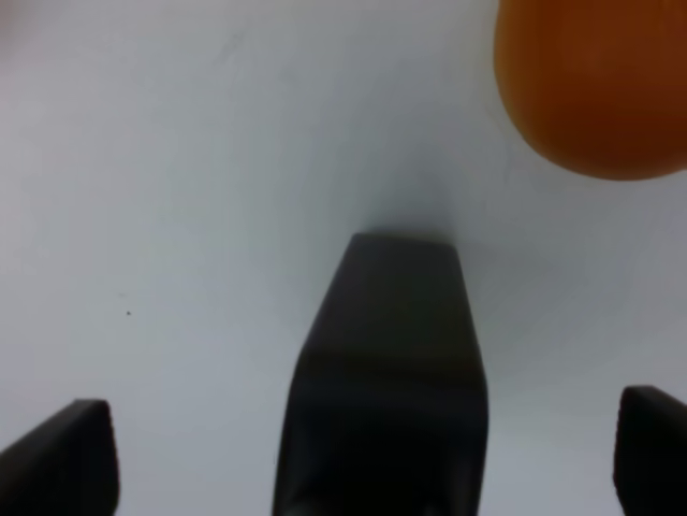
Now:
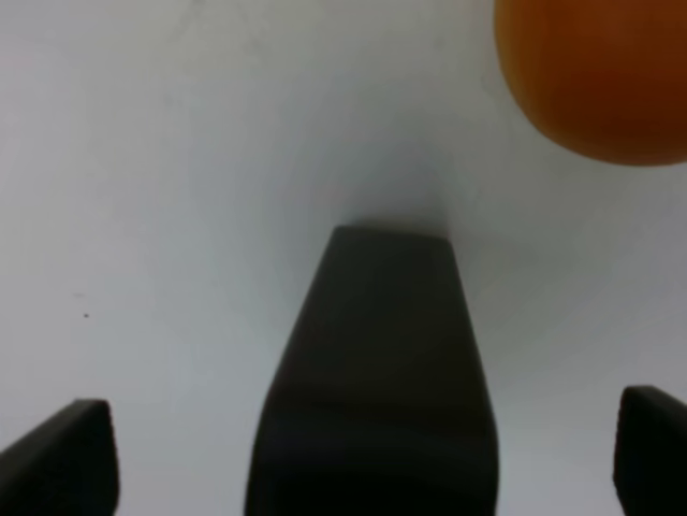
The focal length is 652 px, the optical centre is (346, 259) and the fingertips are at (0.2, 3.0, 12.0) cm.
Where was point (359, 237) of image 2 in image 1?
[374, 241]
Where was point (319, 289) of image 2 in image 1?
[338, 281]
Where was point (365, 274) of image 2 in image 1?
[379, 271]
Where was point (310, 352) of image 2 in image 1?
[332, 326]
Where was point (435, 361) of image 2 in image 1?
[436, 334]
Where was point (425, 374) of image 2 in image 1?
[428, 343]
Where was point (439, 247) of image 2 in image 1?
[446, 252]
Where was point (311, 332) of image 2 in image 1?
[332, 312]
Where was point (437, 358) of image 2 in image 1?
[438, 332]
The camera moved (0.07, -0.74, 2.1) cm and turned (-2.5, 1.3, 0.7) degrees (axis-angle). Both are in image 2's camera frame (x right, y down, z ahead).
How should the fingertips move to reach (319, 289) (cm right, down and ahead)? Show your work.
In image 1: (338, 281)
Lens distortion: small
With the camera's turn undone = (338, 281) rotated by (2.5, -1.3, -0.7) degrees = (323, 253)
Shift in y = 253 − 289 = -36 px
Pixels from centre = 253 − 259 = -6 px
Depth = (focal length × move down − pixels from centre × move ahead) / shift = (652 × (-0.74) − (-6) × 2.1) / (-36) = (-482.48 − (-12.6)) / (-36) = -469.88 / (-36) = 13.1 cm
Right of the camera = (x − centre x) × depth / focal length = (319 − 346) × 13.1 / 652 = -0.5 cm
Down from the camera = (y − centre y) × depth / focal length = (289 − 259) × 13.1 / 652 = 0.6 cm
Offset = (right, down, depth) − fingertips = (-0.5, 0.6, 13.1) − (0.2, 3.0, 12.0) = (-0.7, -2.4, 1.1) cm
Would the fingertips close on that exact spot? no
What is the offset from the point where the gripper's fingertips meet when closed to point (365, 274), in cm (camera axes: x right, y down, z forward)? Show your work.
In image 1: (379, 271)
Lens distortion: small
With the camera's turn undone = (379, 271) rotated by (2.5, -1.3, -0.7) degrees = (364, 242)
Shift in y = 242 − 274 = -32 px
Pixels from centre = 242 − 259 = -17 px
Depth = (focal length × move down − pixels from centre × move ahead) / shift = (652 × (-0.74) − (-17) × 2.1) / (-32) = (-482.48 − (-35.7)) / (-32) = -446.78 / (-32) = 14.0 cm
Right of the camera = (x − centre x) × depth / focal length = (365 − 346) × 14.0 / 652 = 0.4 cm
Down from the camera = (y − centre y) × depth / focal length = (274 − 259) × 14.0 / 652 = 0.3 cm
Offset = (right, down, depth) − fingertips = (0.4, 0.3, 14.0) − (0.2, 3.0, 12.0) = (0.2, -2.7, 2.0) cm
Would the fingertips close on that exact spot? no
